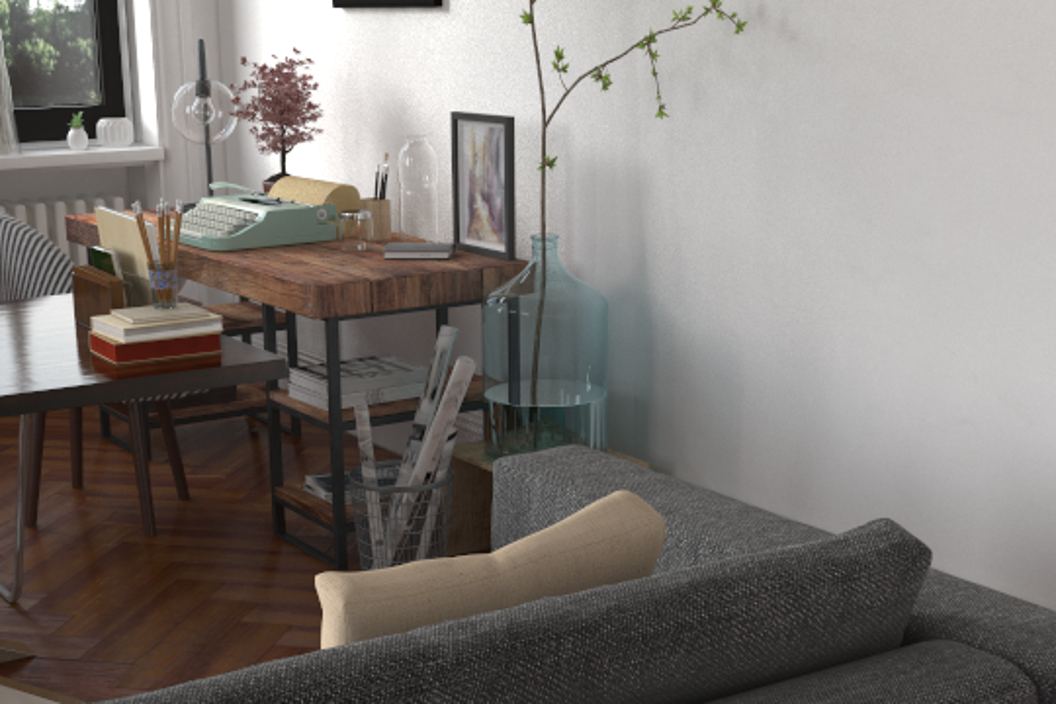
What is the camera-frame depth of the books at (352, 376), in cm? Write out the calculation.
Edges: (289, 379), (426, 379)
Actual size across the view: about 36.1 cm
Size in pixels = 426 - 289 = 137 px
Focal length: about 1730 px
Distance = focal length * actual size / size in pixels = 1730 * 36.1 / 137 = 455.9 cm
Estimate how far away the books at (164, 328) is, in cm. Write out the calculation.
Edges: (91, 329), (221, 318)
Actual size across the view: about 25.6 cm
Size in pixels = sqrt((221 - 91)^2 + (329 - 318)^2) = 130 px
Distance = focal length * actual size / size in pixels = 1730 * 25.6 / 130 = 340.7 cm
